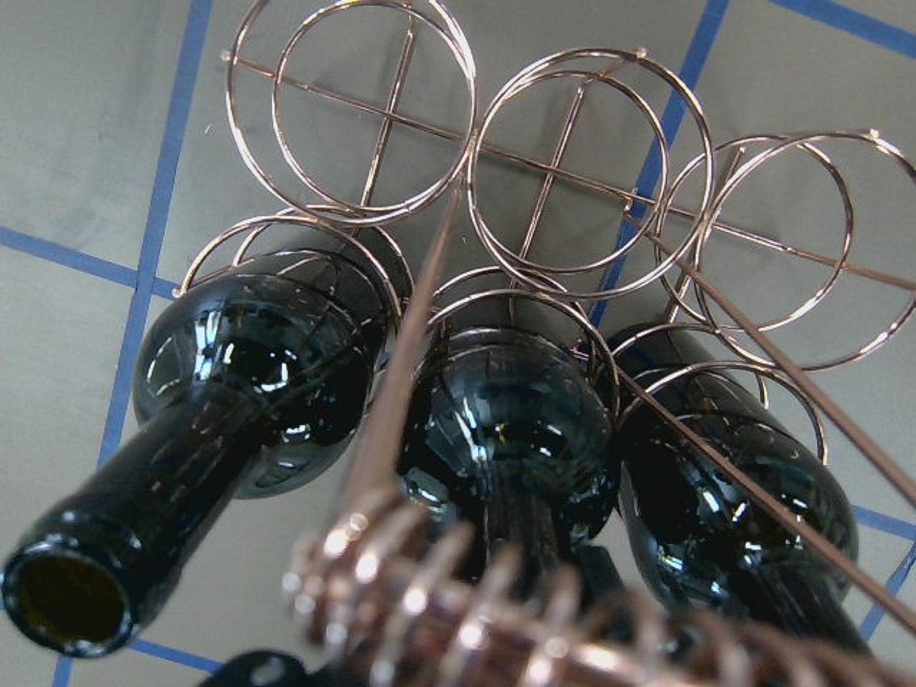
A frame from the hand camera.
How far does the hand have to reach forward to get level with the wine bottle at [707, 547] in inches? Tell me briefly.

Close to 1.8 inches.

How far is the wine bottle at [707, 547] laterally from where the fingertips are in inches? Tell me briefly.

About 2.6 inches to the right.

